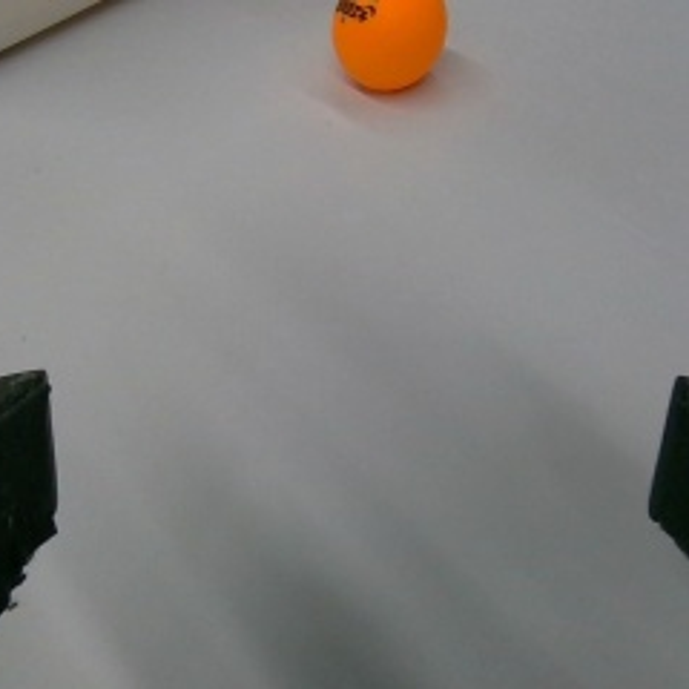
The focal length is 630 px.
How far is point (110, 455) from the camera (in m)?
0.16
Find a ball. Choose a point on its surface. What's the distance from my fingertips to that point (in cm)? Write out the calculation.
Where the fingertips would meet: at (338, 380), depth ≈ 11.2 cm
Ball: at (388, 41), depth ≈ 20.6 cm
Ahead = object depth − fingertip depth = 20.6 − 11.2 = 9.4 cm
Right of the fingertips ≈ 2.4 cm
Down from the fingertips ≈ -10.7 cm
Straight-line distance = √(ahead² + right² + down²) = √(9.4² + 2.4² + (-10.7)²) = 14.4 cm
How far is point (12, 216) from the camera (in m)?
0.21
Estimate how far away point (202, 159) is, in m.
0.22
